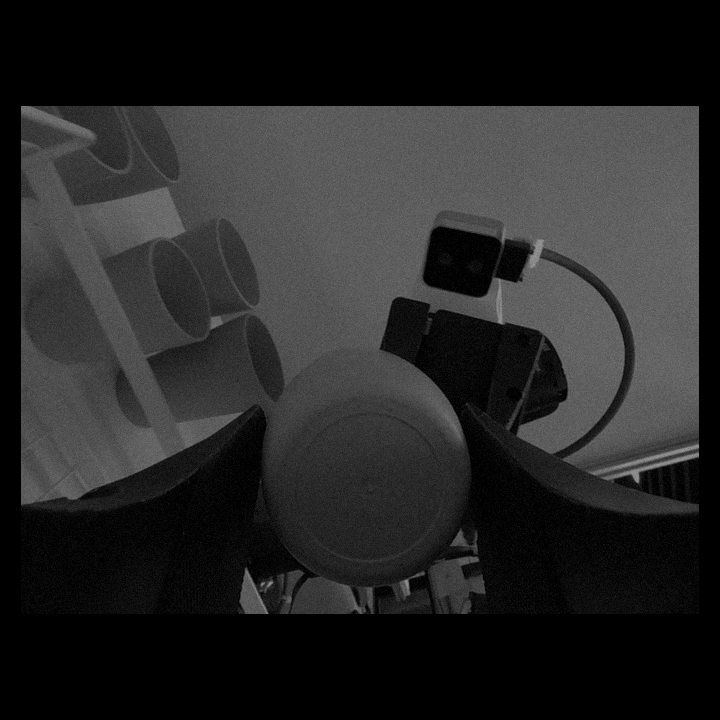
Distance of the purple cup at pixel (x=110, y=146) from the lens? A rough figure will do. 28 centimeters.
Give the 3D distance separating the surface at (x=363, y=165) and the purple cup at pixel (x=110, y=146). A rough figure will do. 43 centimeters.
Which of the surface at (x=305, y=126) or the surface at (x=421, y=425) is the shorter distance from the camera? The surface at (x=421, y=425).
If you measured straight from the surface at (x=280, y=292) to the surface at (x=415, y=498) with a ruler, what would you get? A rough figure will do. 64 centimeters.
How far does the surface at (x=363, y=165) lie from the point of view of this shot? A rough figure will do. 65 centimeters.
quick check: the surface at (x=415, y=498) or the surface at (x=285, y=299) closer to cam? The surface at (x=415, y=498).
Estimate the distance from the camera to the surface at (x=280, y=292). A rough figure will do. 71 centimeters.
